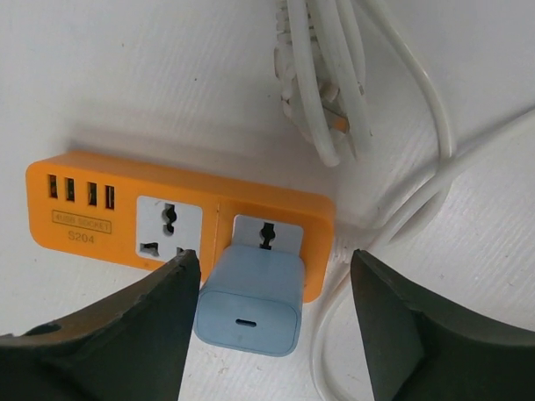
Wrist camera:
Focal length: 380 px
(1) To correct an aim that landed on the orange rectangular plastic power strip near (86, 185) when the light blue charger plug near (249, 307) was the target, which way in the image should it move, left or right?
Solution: Right.
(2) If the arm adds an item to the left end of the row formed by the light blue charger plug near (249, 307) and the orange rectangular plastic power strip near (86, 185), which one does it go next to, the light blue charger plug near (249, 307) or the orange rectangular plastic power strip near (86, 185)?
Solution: The orange rectangular plastic power strip.
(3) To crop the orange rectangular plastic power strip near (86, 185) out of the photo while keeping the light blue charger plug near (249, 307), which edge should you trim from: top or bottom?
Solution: Top.
